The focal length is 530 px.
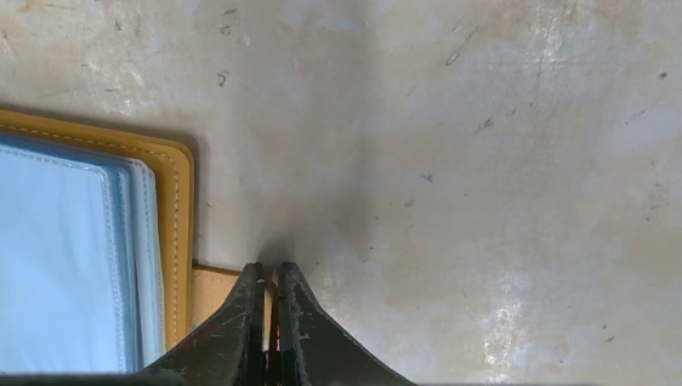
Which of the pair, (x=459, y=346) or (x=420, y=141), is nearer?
(x=420, y=141)

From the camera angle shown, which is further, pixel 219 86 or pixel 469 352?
pixel 469 352

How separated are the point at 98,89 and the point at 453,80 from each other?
0.09m

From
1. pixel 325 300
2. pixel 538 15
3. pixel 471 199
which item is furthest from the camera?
pixel 325 300

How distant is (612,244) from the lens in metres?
0.14

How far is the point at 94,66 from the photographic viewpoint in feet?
0.40

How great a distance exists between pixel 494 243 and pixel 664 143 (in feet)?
0.14

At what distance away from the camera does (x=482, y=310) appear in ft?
0.49

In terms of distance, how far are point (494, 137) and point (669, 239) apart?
51mm

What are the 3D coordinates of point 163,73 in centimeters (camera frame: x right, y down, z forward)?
(-4.3, -2.9, 12.2)

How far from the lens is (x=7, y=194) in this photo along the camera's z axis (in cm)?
12.7

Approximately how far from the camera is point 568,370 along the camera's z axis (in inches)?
6.26

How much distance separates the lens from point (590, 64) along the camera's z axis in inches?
4.52

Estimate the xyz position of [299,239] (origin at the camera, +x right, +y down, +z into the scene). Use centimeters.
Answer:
(-1.2, 1.3, 14.3)

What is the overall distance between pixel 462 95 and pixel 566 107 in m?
0.02

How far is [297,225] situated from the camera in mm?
141

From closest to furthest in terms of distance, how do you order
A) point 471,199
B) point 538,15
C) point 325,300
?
point 538,15, point 471,199, point 325,300

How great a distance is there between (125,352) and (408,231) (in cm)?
8.9

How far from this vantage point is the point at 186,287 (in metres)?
0.15

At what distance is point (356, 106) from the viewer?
0.12 m

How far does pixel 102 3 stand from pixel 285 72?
45 mm

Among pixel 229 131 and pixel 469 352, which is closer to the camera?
pixel 229 131

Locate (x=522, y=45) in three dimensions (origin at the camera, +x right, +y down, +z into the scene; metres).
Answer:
(0.037, -0.031, 0.114)
